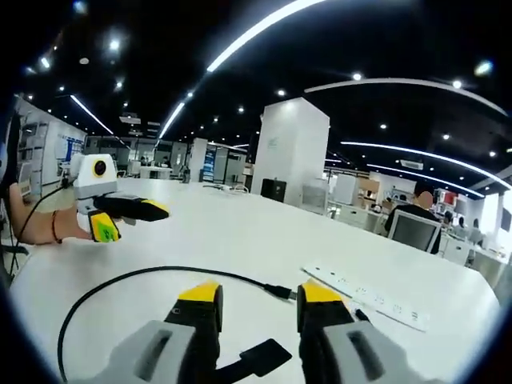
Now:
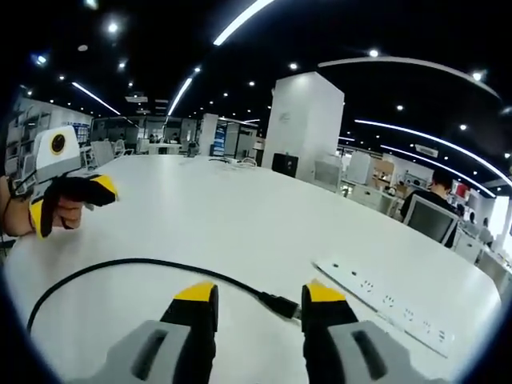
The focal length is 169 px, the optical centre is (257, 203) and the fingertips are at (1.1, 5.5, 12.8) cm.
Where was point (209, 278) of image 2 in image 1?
[215, 277]
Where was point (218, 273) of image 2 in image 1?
[224, 272]
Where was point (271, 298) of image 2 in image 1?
[272, 286]
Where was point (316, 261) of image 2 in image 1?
[304, 266]
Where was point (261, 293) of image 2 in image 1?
[264, 284]
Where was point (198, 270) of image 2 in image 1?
[207, 271]
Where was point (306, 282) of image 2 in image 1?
[301, 283]
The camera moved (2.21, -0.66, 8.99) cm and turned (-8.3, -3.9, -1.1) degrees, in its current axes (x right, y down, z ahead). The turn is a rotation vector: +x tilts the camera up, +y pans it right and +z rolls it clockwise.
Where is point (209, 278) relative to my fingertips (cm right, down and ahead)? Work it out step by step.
Same point in image 1: (215, 277)
Lens distortion: small
Corrected for the turn = (215, 277) rotated by (8.3, 3.9, 1.1) degrees = (228, 248)
Shift in y = 248 - 278 = -30 px
Pixels from centre = 248 - 203 = 45 px
Depth = (focal length · move down - pixels from centre · move ahead) / shift = (169 · (-0.66) - 45 · 8.99) / (-30) = (-111.54 - 404.55) / (-30) = -516.09 / (-30) = 17.2 cm
Right of the camera ≈ -5.5 cm
Down from the camera ≈ 8.5 cm
Offset = (right, down, depth) - fingertips = (-5.5, 8.5, 17.2) - (1.1, 5.5, 12.8) = (-6.6, 3.0, 4.4) cm
Between the fingers? no
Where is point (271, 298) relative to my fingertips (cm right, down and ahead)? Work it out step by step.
Same point in image 1: (272, 286)
Lens distortion: large, but it mostly cancels out here
Corrected for the turn = (272, 286) rotated by (8.3, 3.9, 1.1) degrees = (281, 258)
Shift in y = 258 - 298 = -40 px
Pixels from centre = 258 - 203 = 55 px
Depth = (focal length · move down - pixels from centre · move ahead) / shift = (169 · (-0.66) - 55 · 8.99) / (-40) = (-111.54 - 494.45) / (-40) = -605.99 / (-40) = 15.1 cm
Right of the camera ≈ 1.4 cm
Down from the camera ≈ 9.5 cm
Offset = (right, down, depth) - fingertips = (1.4, 9.5, 15.1) - (1.1, 5.5, 12.8) = (0.3, 4.0, 2.3) cm
Between the fingers? no
